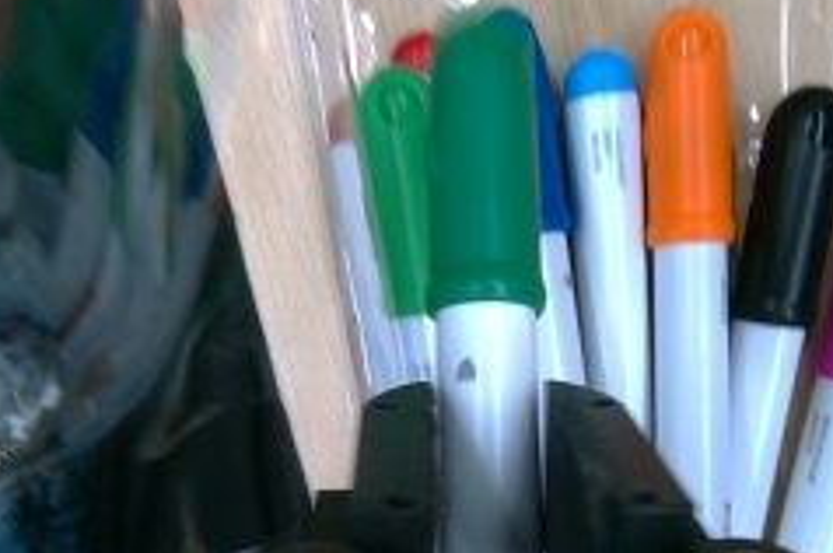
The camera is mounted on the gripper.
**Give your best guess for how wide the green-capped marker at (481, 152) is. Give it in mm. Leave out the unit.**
16

